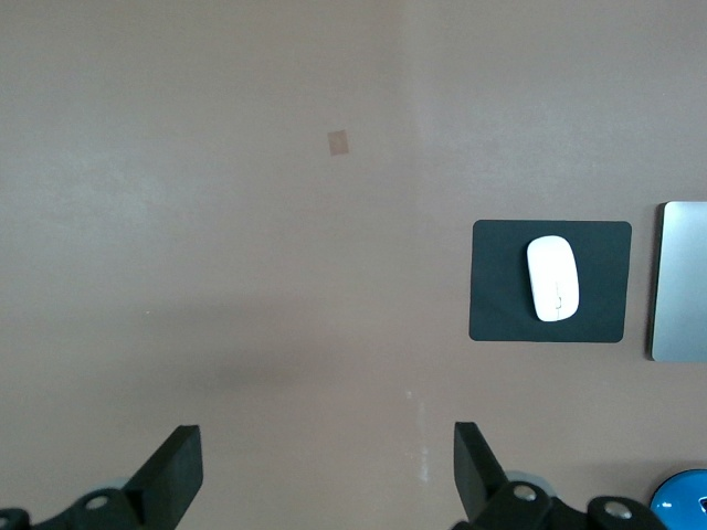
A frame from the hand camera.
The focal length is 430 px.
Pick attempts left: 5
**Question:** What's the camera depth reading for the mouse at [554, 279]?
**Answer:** 54.2cm

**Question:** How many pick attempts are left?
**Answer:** There are 5 pick attempts left.

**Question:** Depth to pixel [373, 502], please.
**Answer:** 61.2cm

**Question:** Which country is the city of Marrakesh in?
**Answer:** Morocco

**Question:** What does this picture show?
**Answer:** It shows a plain pale surface seen from above, with a white mouse on a dark mat, part of a silver object and part of a blue round object at the right, and black gripper fingers at the bottom.

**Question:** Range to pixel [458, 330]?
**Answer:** 57.9cm

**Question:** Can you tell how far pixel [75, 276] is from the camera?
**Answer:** 58.6cm

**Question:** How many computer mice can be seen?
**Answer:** Just one

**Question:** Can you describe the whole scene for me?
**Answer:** A smooth, pale greyish-beige surface fills most of the view, with a small tan square mark near the top middle. On the right, a white mouse rests on a dark mat beside a flat silver object that is cut off by the edge. Two black gripper fingers reach in from the bottom, and part of a shiny blue round object shows in the lower right corner.

